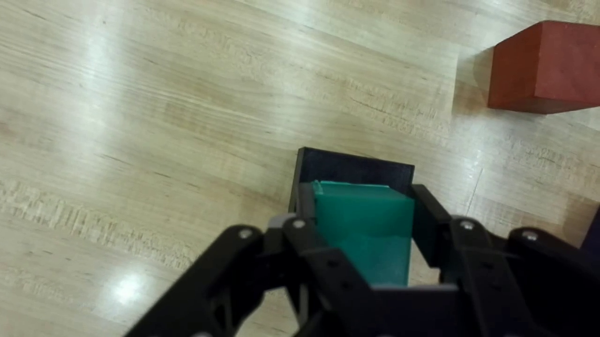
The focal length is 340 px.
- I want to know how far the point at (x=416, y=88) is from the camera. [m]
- 0.270 m
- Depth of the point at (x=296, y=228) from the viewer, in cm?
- 12.1 cm
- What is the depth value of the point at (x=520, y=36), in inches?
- 9.4 in
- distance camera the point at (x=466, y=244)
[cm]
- 10.9 cm
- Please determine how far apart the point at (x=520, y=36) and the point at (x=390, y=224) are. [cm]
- 18.1 cm
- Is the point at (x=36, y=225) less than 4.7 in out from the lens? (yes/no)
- no
